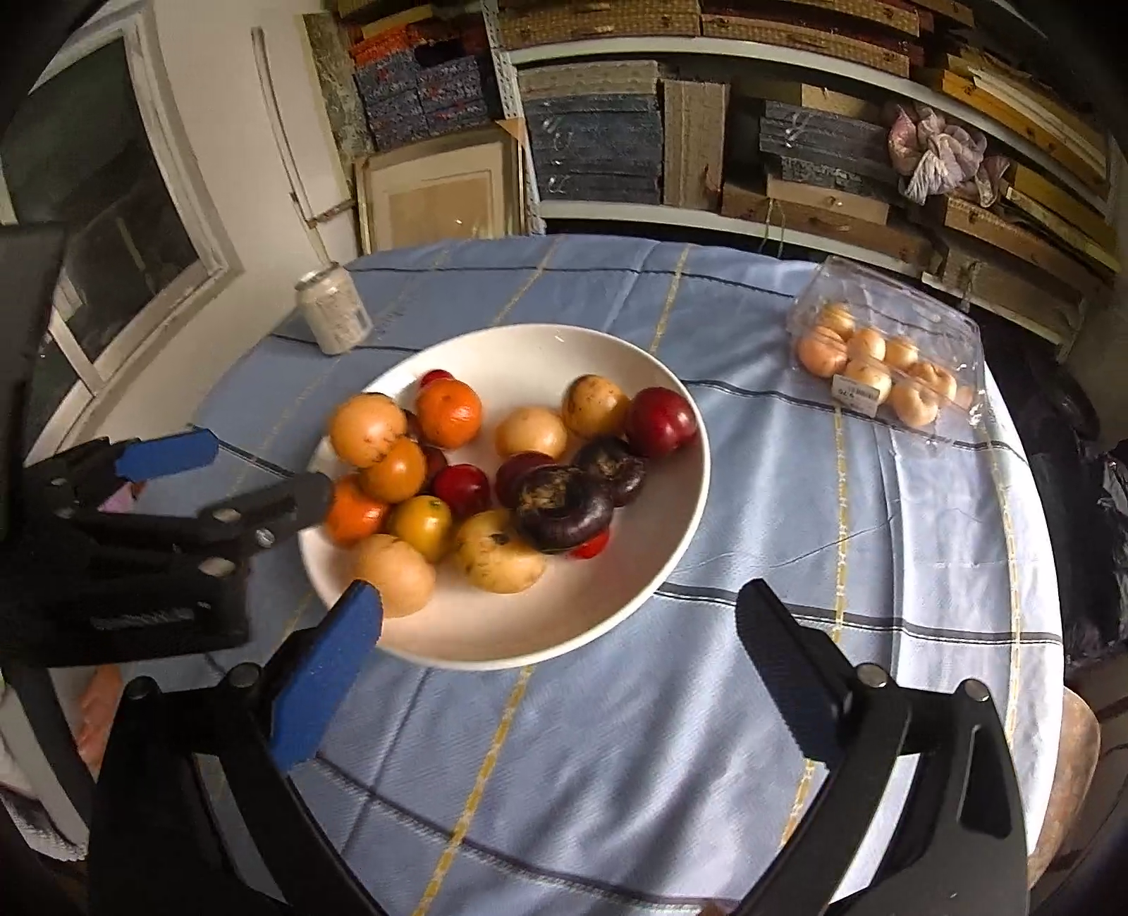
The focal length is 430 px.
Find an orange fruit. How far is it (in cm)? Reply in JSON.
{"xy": [448, 409], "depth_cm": 26.7}
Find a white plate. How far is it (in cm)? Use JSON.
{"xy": [467, 628], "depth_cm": 20.8}
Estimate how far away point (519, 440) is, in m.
0.256
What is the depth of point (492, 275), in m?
0.469
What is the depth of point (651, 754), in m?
0.168
